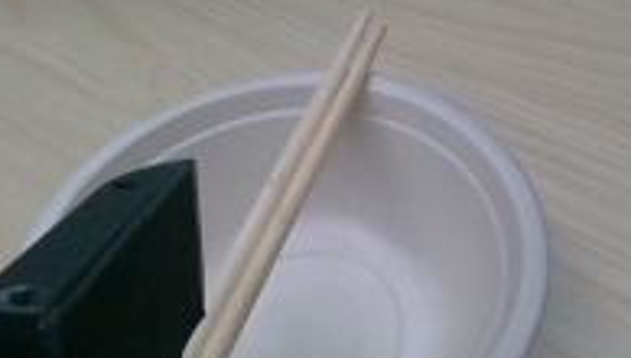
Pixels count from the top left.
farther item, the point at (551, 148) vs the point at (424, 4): point at (424, 4)
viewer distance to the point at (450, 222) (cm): 20.2
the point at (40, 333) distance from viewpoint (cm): 6.6
